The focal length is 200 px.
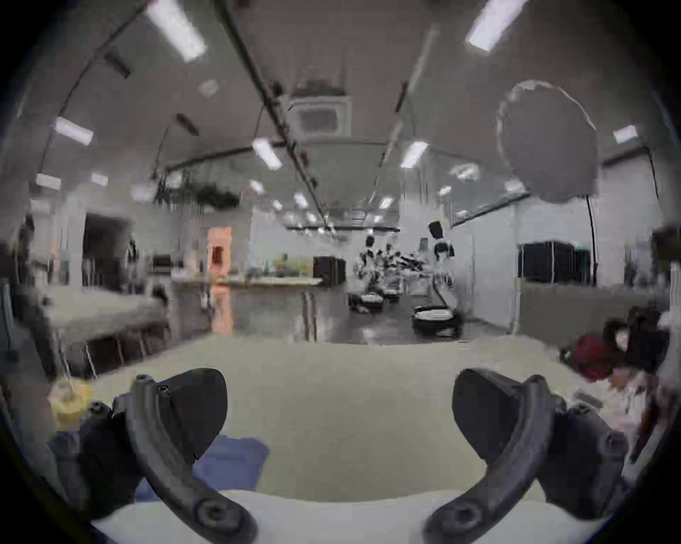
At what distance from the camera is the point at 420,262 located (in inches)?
91.26

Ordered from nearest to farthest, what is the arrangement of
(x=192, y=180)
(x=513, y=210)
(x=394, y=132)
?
1. (x=513, y=210)
2. (x=394, y=132)
3. (x=192, y=180)

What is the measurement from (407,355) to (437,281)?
185.8 cm

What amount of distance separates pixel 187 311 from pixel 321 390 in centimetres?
238.0

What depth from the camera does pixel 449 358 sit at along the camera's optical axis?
2.649 ft

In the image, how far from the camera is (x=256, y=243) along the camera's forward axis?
22.884 ft

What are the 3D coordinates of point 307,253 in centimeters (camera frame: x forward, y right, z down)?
(862.0, -142.7, -84.9)

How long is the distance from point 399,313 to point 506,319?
2.058m

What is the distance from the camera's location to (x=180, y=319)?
1.907 m

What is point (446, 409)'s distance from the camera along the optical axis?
0.448 m

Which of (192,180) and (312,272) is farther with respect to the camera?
(312,272)

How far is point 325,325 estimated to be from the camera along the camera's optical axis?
3.147 metres

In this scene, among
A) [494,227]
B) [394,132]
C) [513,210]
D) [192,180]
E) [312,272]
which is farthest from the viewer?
[312,272]

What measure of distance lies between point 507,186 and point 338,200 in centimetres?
765.0

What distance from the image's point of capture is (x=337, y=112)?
2.470 meters

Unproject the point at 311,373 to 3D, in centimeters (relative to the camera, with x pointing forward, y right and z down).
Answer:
(73.3, -11.6, 40.0)

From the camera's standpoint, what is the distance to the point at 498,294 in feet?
7.769

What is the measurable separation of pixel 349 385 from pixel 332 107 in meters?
3.355

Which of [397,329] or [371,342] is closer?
[371,342]

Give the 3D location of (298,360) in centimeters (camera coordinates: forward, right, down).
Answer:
(84.9, -19.4, 40.1)

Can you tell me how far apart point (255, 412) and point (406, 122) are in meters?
6.283

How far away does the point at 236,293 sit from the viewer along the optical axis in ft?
20.253

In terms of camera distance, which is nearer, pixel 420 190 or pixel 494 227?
pixel 494 227
